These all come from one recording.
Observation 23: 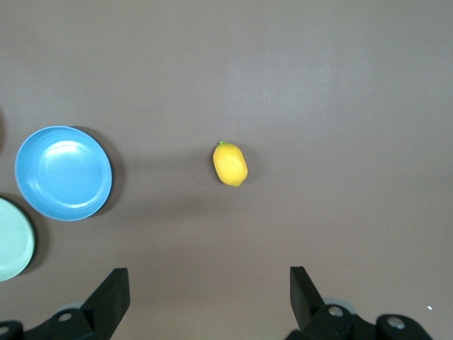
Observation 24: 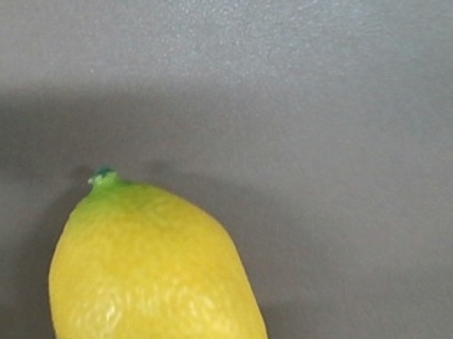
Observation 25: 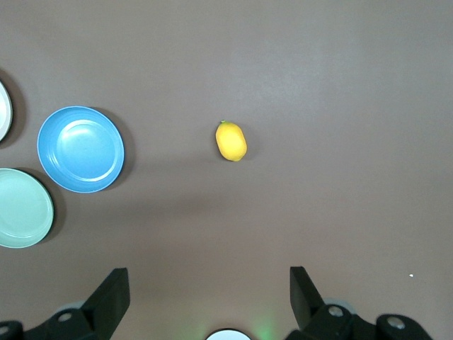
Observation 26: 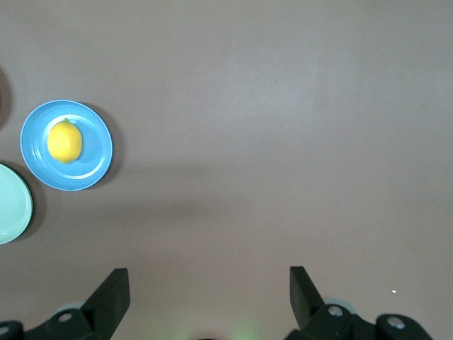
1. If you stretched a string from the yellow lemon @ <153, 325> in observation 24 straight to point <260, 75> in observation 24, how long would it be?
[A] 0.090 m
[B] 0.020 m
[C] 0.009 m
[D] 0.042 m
A
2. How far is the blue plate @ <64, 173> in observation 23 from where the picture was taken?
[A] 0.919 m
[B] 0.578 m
B
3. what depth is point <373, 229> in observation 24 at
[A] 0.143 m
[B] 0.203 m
B
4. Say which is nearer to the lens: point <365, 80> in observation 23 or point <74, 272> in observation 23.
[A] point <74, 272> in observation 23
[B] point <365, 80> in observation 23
B
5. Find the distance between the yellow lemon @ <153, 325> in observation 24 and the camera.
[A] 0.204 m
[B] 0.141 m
B
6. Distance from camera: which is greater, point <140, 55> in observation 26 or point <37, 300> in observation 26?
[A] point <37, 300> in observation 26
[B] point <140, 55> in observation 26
A
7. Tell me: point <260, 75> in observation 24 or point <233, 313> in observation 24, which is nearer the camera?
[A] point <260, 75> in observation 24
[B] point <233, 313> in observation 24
B
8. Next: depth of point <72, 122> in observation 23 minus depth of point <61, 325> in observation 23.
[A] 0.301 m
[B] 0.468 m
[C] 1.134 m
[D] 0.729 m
B
